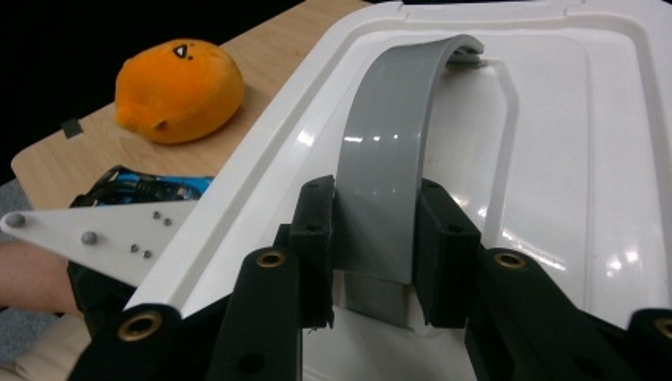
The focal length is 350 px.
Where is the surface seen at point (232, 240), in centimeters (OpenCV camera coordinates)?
(-4.0, 1.9, 13.2)

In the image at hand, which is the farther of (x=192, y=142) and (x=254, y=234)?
(x=192, y=142)

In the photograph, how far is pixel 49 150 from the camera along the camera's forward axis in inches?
17.79

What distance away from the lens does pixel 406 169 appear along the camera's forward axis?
3.49 inches

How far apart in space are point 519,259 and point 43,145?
58.7cm

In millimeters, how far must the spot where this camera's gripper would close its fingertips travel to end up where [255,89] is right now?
423

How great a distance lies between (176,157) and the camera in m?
0.412

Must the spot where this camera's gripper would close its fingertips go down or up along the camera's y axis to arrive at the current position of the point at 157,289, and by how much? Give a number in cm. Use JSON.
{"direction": "down", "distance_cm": 2.6}

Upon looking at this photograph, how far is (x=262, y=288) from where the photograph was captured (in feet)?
0.199

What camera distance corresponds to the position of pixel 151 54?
0.374 m

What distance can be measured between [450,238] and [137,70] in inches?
16.00

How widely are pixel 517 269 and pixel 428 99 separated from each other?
0.049 meters

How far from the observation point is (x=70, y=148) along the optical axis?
0.448 metres

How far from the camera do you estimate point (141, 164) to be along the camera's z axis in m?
0.412

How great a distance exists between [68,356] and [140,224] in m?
0.182

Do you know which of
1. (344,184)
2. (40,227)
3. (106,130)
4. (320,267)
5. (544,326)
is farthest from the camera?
(106,130)

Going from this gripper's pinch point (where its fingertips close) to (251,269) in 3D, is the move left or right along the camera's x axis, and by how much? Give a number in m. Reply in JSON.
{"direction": "left", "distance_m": 0.025}

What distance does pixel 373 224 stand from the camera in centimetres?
9.1

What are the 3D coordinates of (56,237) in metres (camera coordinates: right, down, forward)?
(-0.135, 0.023, 0.165)

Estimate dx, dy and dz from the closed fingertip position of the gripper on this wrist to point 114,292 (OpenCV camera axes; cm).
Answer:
(-14.0, 5.5, 9.1)

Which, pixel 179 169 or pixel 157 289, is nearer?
pixel 157 289

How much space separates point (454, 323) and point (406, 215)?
2.7 cm

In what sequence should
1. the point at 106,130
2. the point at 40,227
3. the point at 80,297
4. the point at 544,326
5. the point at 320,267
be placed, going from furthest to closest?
the point at 106,130 > the point at 80,297 > the point at 40,227 > the point at 320,267 > the point at 544,326

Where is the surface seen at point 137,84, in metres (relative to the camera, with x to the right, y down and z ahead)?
(-0.215, -0.114, 0.371)

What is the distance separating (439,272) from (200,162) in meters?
0.378

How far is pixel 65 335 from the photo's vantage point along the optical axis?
288 millimetres

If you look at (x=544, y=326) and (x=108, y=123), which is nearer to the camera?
(x=544, y=326)
